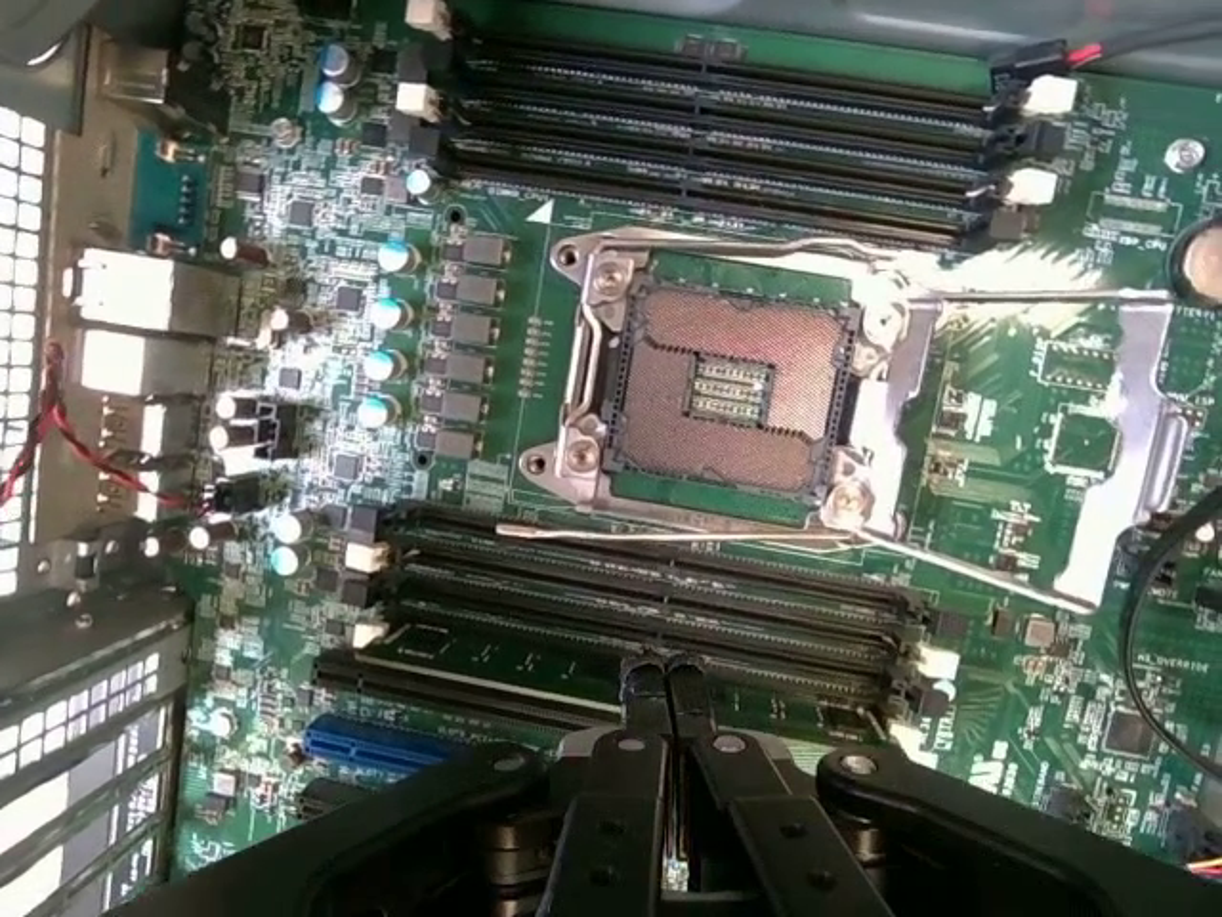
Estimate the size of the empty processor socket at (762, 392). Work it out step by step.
Actual size: about 5.8 cm
Opposite edges: (621, 375), (842, 403)
Size in the image = sqrt((842 - 621)^2 + (403 - 375)^2) = 223 px
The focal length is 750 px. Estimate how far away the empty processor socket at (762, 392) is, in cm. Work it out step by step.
Distance = focal length * actual size / size in the image = 750 * 5.8 / 223 = 19.5 cm
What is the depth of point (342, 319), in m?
0.207
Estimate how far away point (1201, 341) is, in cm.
18.5
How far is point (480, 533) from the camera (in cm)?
20.5
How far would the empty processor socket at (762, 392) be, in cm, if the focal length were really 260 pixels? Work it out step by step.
Distance = focal length * actual size / size in the image = 260 * 5.8 / 223 = 6.8 cm
